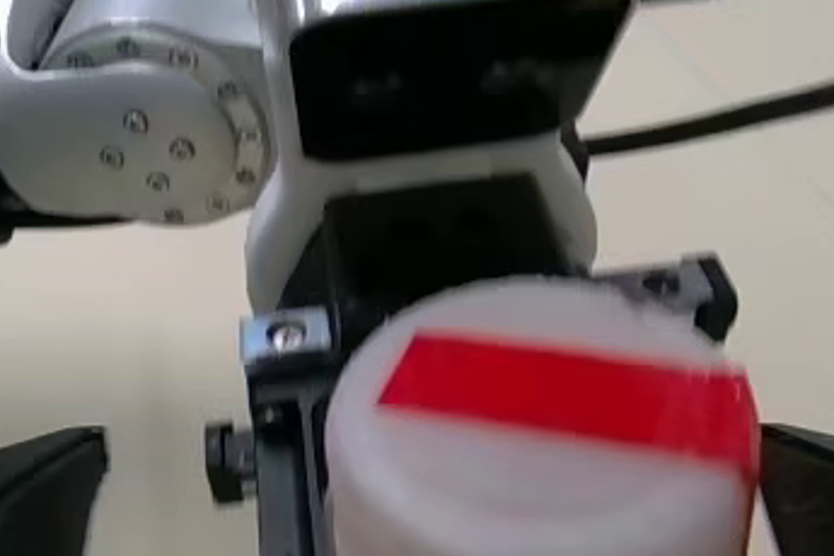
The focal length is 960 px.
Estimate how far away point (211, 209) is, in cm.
22.6
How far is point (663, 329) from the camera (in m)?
0.10
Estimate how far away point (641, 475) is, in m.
0.09
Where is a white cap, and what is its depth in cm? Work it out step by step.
Location: (545, 438)
Edge pixels: (329, 482), (749, 505)
Size in the image = sqrt((749 - 329)**2 + (505 - 482)**2) = 421 px
Physical size ~ 3.9 cm
Distance = focal length * physical size / size in the image = 960 * 3.9 / 421 = 8.9 cm
